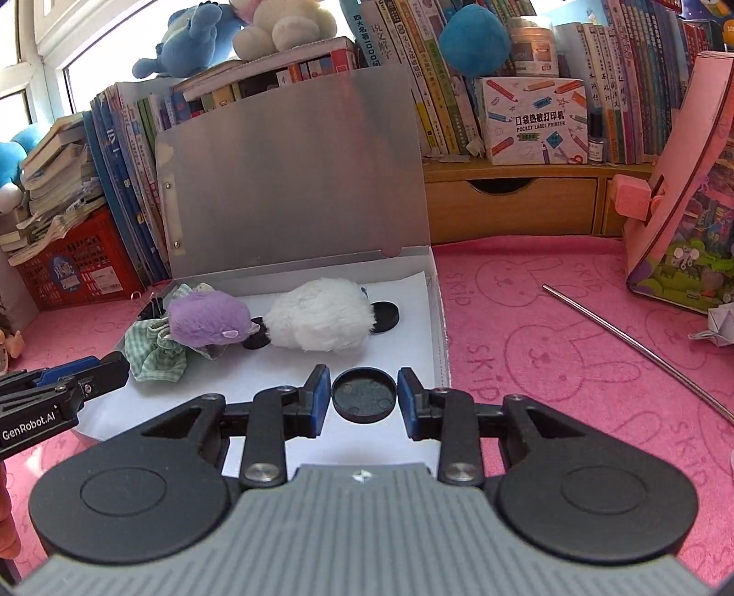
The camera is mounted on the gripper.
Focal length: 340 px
Q1. Which sits further from the lens, the white plush at [321, 317] or pixel [151, 211]?
A1. pixel [151, 211]

Q2. Which sits further from the lens, pixel [125, 501] or pixel [219, 105]?
A2. pixel [219, 105]

Q3. Which sits further from the lens, the thin metal rod at [638, 349] or the black round cap at [364, 394]?
A3. the thin metal rod

